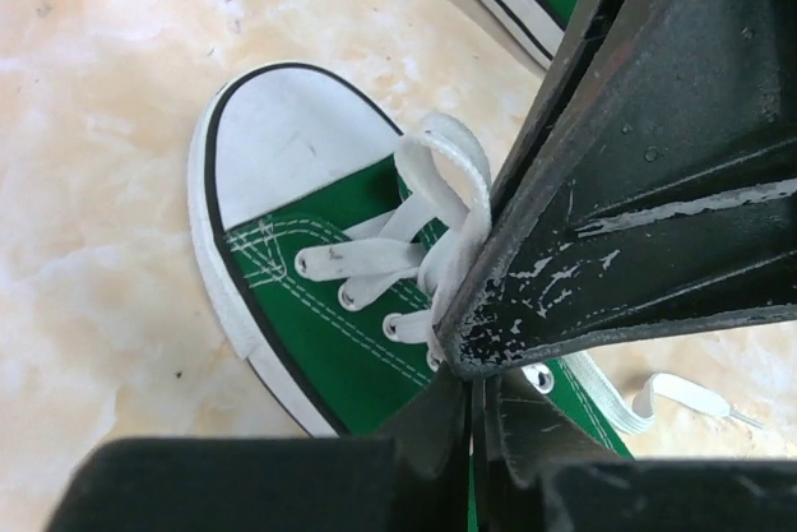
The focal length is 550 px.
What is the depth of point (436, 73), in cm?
27.0
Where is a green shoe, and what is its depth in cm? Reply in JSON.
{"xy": [297, 190], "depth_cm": 17.5}
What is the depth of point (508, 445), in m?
0.079
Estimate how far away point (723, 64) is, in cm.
7.9
